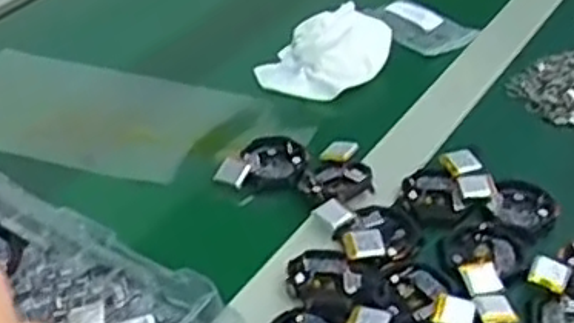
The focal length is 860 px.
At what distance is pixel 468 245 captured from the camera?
0.556 m

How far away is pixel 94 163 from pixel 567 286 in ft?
1.081

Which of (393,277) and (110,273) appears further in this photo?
(393,277)

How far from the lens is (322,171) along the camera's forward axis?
61.1cm

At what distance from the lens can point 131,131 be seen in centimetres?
66.0

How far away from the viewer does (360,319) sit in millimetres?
496

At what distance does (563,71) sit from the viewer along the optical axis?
0.696 m

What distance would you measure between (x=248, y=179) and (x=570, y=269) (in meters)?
0.223

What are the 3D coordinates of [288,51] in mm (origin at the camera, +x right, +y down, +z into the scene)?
(1, -94, 736)

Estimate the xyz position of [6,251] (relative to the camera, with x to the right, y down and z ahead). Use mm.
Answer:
(-164, 53, 498)

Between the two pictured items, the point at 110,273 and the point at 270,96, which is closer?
the point at 110,273

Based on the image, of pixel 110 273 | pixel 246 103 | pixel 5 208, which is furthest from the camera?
pixel 246 103

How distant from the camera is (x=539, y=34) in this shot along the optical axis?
741 mm

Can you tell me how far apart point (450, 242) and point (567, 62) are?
0.233 m

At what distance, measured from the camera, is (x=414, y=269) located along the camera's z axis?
0.536 metres

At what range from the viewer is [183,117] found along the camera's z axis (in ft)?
2.256

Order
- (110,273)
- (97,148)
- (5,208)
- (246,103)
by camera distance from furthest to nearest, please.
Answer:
(246,103), (97,148), (5,208), (110,273)

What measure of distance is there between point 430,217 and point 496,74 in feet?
0.636

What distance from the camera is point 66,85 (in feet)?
2.379

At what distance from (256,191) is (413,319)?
0.156 meters

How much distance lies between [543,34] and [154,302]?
1.438 feet

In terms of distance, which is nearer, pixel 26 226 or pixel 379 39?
pixel 26 226

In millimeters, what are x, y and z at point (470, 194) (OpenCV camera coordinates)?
(123, 22, 584)
